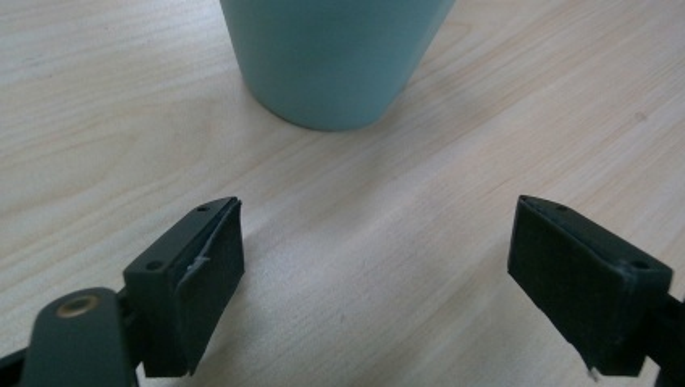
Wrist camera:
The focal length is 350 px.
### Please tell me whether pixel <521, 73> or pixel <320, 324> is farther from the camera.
pixel <521, 73>

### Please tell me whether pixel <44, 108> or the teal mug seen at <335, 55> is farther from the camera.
pixel <44, 108>

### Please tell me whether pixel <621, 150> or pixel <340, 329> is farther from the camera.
pixel <621, 150>

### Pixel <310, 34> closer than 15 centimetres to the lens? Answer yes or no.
yes

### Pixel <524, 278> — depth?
I'd estimate 9.2 centimetres.

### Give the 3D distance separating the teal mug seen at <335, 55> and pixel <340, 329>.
My estimate is 8.2 centimetres.

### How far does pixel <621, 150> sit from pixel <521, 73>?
I get 5.8 centimetres.

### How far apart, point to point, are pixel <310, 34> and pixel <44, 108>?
I'd say 10.1 centimetres.

